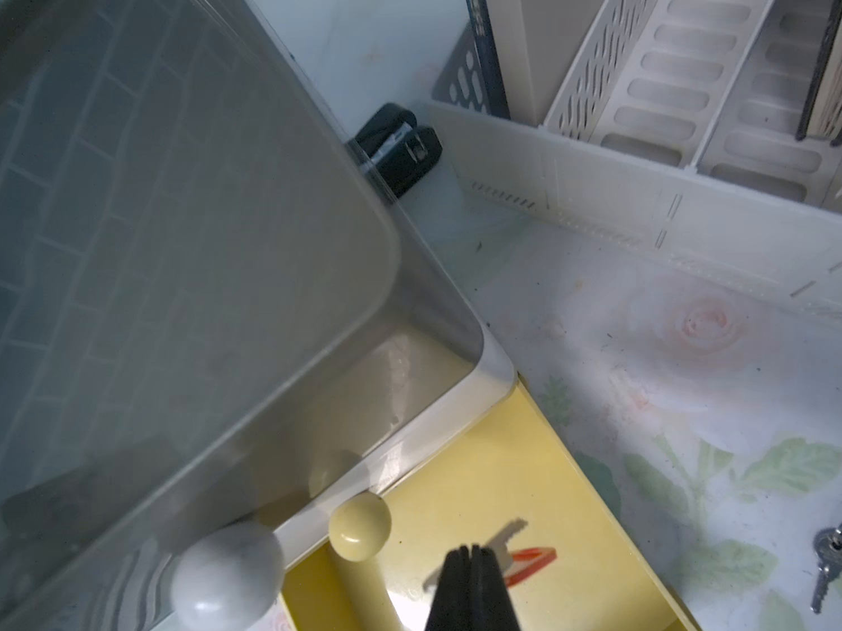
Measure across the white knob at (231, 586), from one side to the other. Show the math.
Physical size ≈ 2.7 cm
Edge pixels: (206, 535), (251, 626)
Apparent size = √((251 - 206)² + (626 - 535)²) = 102 px
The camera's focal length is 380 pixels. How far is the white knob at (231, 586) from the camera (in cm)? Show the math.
Distance = focal length · physical size / apparent size = 380 · 2.7 / 102 = 10.1 cm
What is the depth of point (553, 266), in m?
0.288
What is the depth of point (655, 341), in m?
0.260
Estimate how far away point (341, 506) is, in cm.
17.3
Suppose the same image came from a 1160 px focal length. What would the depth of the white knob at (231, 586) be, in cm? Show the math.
Distance = focal length · physical size / apparent size = 1160 · 2.7 / 102 = 30.7 cm
